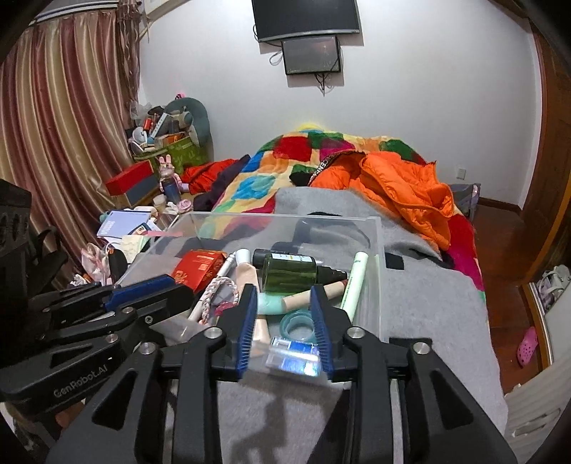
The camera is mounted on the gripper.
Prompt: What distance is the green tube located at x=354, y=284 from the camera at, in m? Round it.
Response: About 0.21 m

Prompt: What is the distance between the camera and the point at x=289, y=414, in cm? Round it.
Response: About 14 cm

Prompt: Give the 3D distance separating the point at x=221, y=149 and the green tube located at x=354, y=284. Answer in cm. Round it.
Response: About 197 cm

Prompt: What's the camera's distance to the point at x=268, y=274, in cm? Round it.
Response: About 22 cm

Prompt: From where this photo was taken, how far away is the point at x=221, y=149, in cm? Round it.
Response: About 187 cm

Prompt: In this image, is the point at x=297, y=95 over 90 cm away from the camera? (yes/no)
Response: Yes

